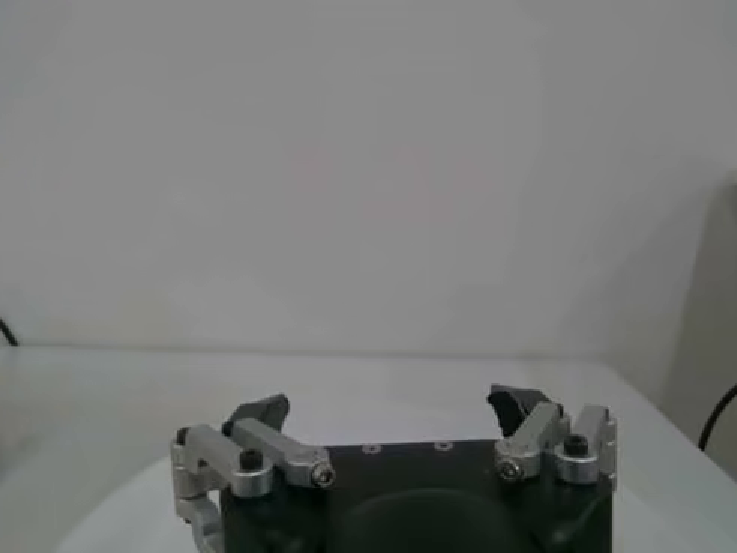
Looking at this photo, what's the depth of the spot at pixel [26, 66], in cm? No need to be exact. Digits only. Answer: 53
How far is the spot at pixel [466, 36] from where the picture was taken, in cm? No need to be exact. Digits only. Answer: 50
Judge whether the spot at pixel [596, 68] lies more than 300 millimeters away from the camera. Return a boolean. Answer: True
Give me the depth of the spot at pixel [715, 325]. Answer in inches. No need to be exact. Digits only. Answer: 22
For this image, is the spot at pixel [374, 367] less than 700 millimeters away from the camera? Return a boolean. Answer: True
